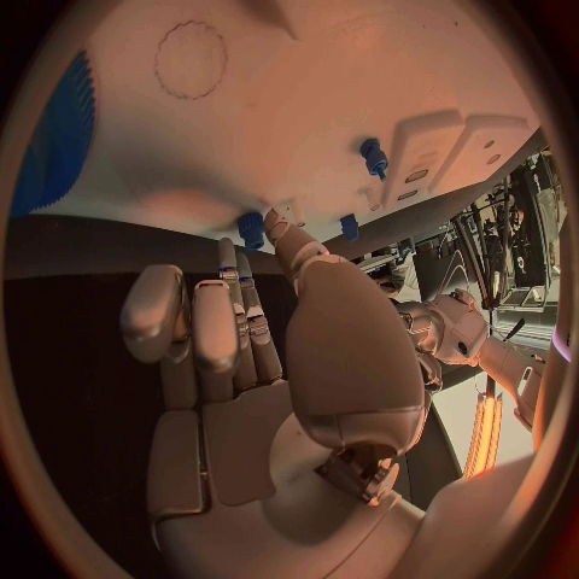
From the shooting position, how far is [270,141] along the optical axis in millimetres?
68

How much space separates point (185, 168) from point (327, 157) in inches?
3.22

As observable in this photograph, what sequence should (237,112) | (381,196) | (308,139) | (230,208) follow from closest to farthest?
(237,112) → (308,139) → (230,208) → (381,196)

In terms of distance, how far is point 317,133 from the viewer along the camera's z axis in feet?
0.226

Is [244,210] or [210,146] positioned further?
[244,210]

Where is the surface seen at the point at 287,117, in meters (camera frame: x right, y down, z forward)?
(0.001, -0.062, 0.058)

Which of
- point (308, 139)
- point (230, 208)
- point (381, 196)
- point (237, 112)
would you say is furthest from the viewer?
point (381, 196)

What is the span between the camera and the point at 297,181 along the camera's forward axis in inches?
4.12

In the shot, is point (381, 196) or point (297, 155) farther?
point (381, 196)

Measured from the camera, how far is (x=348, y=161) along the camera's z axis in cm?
9.3

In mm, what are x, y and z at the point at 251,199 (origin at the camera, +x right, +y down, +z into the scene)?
(-24, -51, 108)

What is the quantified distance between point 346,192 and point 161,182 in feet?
0.465

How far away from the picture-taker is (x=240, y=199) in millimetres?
104

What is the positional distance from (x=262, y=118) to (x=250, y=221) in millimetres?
70

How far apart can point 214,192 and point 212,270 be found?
0.559ft

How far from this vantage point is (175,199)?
7.9 cm

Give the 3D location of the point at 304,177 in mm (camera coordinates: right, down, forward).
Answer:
(14, -62, 102)

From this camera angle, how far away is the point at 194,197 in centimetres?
8.5

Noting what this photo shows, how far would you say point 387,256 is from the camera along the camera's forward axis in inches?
51.38

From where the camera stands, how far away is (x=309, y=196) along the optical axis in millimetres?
126

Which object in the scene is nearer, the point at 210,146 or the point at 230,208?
the point at 210,146

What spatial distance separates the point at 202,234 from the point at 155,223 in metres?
0.043

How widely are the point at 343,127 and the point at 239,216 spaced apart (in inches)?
3.57
